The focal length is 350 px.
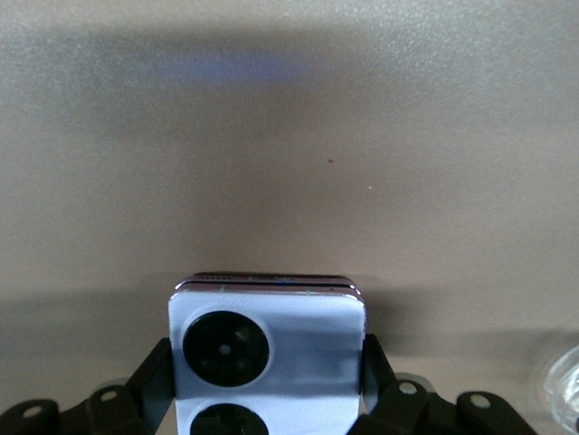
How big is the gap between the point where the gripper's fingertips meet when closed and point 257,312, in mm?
46

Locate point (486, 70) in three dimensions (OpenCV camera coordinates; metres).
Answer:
(0.058, -0.044, 0.104)

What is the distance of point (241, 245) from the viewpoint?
0.437 feet

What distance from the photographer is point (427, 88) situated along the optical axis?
0.107 m

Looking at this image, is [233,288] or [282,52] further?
[233,288]

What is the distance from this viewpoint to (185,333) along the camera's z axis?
128 millimetres

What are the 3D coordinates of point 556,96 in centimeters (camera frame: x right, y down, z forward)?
(8.1, -3.7, 10.6)

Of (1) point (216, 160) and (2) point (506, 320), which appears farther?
(2) point (506, 320)

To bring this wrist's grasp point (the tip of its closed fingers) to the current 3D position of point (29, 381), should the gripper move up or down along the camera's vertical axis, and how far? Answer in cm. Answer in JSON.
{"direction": "down", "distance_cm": 1.9}

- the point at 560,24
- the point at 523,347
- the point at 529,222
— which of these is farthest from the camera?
the point at 523,347

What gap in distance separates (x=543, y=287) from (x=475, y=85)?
0.277ft

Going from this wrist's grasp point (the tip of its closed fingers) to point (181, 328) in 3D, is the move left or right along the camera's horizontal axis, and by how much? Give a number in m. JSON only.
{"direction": "left", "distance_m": 0.030}

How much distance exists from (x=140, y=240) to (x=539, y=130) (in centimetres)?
14.3

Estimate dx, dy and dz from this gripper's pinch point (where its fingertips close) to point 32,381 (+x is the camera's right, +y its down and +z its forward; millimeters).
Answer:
(-115, 19, 4)

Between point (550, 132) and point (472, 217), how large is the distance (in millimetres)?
35

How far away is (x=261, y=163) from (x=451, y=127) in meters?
0.063

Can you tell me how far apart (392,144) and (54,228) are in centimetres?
12.8

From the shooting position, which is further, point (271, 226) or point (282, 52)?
point (271, 226)

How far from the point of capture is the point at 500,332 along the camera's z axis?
0.145m

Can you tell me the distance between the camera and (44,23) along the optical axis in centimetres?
10.4

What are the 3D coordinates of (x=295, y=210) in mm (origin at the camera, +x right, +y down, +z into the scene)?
(1, -3, 126)

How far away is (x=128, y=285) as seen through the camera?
143 millimetres

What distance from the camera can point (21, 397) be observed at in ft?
0.572

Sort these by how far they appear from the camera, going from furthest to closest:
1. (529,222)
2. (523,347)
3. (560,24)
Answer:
(523,347) > (529,222) > (560,24)

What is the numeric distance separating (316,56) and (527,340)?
0.142 meters

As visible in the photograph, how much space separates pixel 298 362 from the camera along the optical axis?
130mm

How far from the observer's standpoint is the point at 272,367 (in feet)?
0.428
